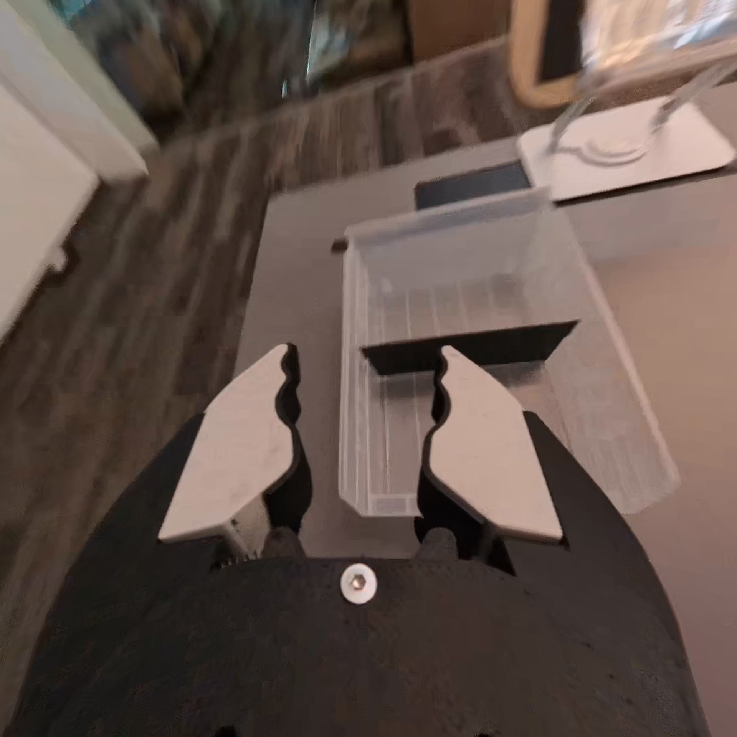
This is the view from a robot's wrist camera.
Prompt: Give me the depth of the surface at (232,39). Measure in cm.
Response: Approximately 347.5 centimeters.

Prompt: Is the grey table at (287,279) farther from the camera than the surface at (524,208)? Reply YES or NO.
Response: YES

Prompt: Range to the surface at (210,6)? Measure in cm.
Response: It's 356.3 centimeters away.

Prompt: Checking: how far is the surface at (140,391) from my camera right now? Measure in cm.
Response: The camera is 144.2 centimeters from the surface at (140,391).

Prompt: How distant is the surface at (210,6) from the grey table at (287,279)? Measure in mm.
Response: Estimated: 5350 millimeters.

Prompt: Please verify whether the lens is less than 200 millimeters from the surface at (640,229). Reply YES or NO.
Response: NO

